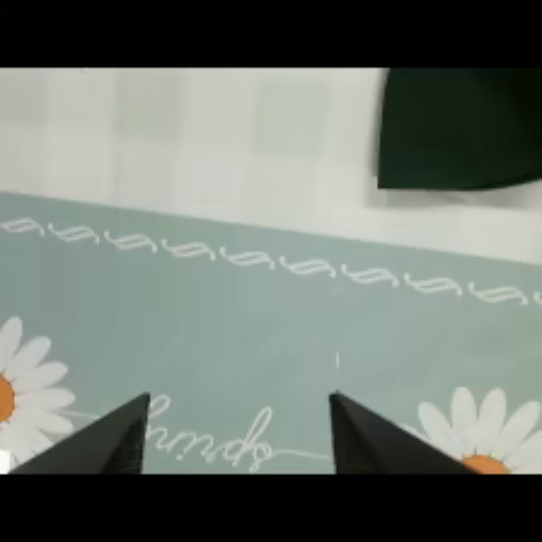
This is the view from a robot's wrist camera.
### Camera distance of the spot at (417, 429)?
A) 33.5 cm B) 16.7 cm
A) 33.5 cm

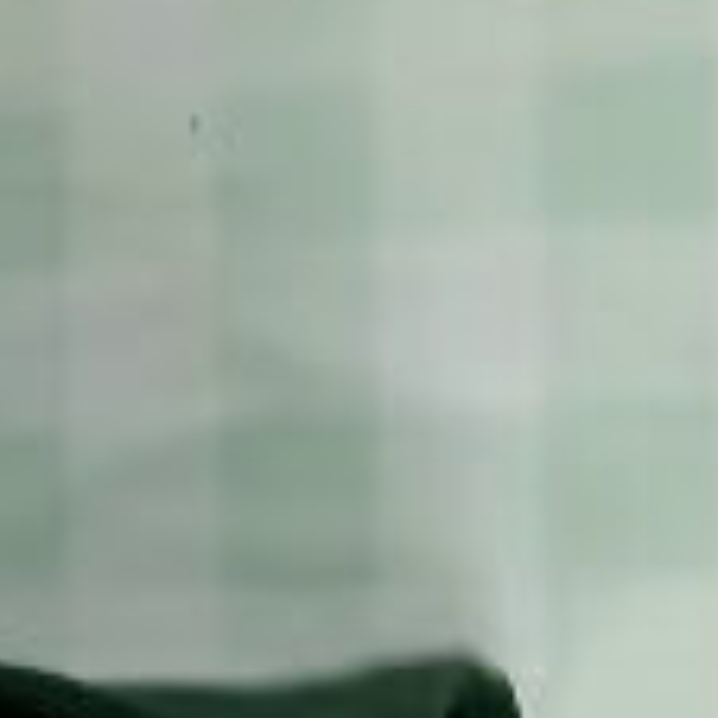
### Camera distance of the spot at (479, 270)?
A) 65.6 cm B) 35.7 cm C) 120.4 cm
B) 35.7 cm

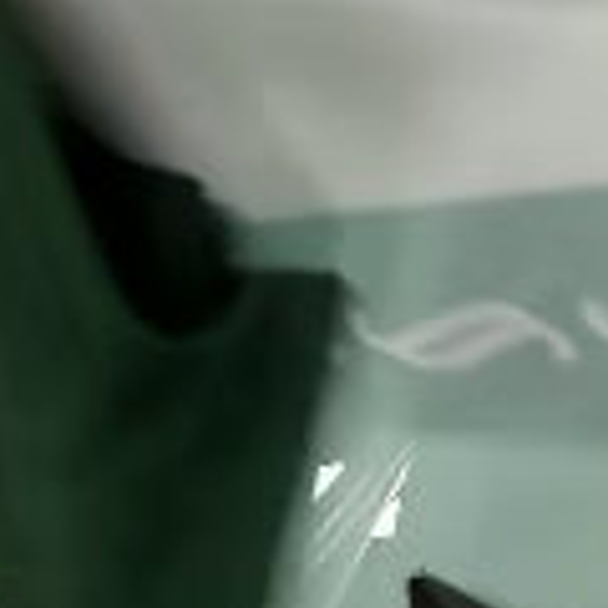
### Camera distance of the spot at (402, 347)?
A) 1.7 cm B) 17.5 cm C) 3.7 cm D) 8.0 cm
B) 17.5 cm

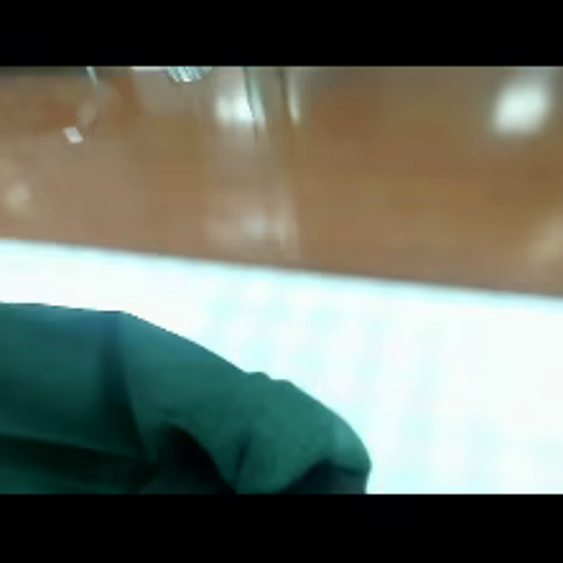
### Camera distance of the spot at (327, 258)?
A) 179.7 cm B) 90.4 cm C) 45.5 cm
B) 90.4 cm

